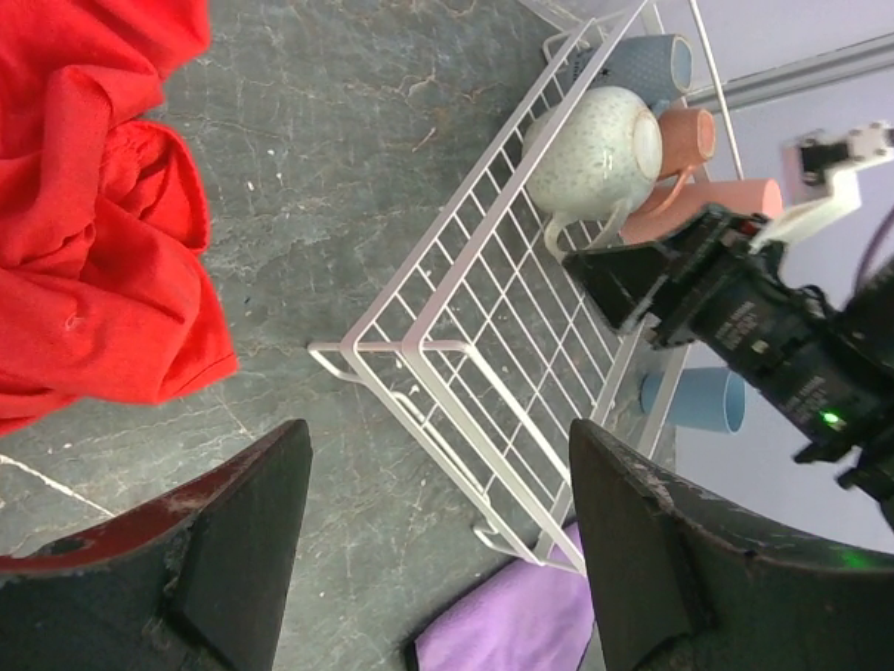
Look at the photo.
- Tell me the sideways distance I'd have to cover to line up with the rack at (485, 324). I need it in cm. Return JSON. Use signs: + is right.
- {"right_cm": 3.7}
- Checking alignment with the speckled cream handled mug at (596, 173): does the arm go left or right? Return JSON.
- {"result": "right"}
